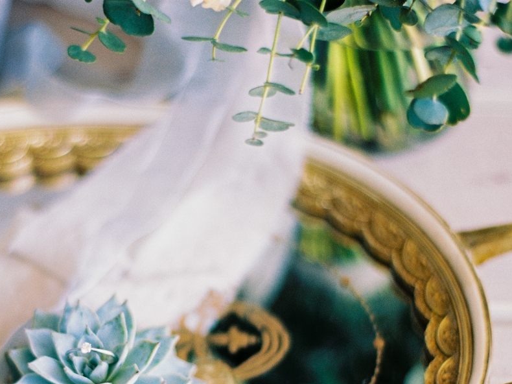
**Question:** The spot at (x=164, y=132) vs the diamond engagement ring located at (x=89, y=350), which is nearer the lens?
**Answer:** The diamond engagement ring located at (x=89, y=350)

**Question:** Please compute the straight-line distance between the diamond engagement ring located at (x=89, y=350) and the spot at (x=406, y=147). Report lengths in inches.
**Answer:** Roughly 10.5 in

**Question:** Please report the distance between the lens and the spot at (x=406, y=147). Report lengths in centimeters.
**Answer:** Roughly 54.8 cm

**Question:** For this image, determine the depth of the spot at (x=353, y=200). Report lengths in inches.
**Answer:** Roughly 18.9 in

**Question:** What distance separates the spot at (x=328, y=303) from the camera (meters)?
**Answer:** Roughly 0.447 m

